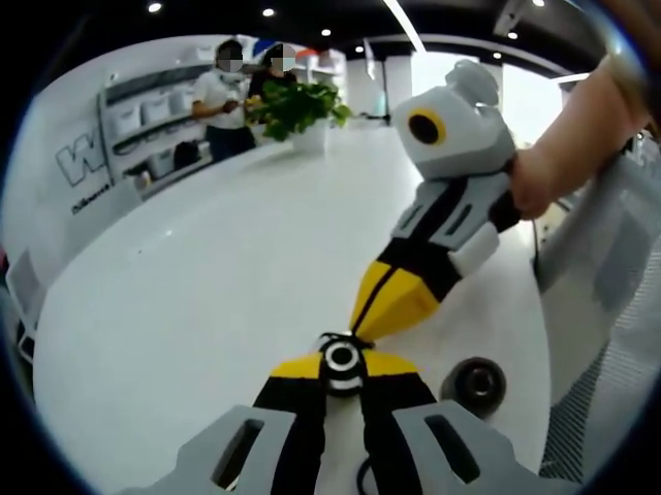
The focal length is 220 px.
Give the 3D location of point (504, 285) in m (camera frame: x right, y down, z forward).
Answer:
(0.167, 0.031, 0.174)

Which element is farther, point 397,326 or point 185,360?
point 185,360

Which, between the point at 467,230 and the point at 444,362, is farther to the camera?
the point at 444,362

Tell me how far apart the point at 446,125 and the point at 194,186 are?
2.611 ft

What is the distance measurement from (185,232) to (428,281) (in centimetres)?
39.8

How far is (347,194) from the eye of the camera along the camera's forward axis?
376 millimetres

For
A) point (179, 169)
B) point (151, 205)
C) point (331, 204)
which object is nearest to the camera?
point (331, 204)

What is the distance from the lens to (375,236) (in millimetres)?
259

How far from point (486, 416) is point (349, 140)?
1067mm

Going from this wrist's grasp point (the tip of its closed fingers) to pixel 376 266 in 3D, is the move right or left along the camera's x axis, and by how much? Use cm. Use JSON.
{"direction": "right", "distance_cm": 2.2}

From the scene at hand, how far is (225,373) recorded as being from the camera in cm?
13.2

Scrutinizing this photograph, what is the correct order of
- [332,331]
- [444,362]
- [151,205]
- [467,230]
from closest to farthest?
[467,230] < [444,362] < [332,331] < [151,205]

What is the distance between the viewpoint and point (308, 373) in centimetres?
8.6

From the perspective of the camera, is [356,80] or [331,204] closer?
[331,204]

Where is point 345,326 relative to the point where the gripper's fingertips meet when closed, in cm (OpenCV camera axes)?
(0.2, -0.3, 4.8)

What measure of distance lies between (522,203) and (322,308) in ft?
0.604

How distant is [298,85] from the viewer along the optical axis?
57.8 cm

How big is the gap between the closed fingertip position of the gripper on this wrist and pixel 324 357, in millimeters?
12

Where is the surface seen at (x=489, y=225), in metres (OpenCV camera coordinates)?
(0.080, -0.016, 0.097)

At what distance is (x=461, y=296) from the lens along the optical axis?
0.565ft

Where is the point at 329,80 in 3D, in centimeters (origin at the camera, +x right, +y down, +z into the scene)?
(-15.7, -329.8, 322.1)

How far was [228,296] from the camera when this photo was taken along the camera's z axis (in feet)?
0.649

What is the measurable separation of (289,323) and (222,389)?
0.078m

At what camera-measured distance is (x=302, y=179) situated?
471 mm

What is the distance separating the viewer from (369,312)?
124 mm

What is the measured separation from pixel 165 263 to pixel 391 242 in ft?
1.035

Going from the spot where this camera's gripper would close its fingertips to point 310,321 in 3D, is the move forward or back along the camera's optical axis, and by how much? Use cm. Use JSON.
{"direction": "forward", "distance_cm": 5.5}
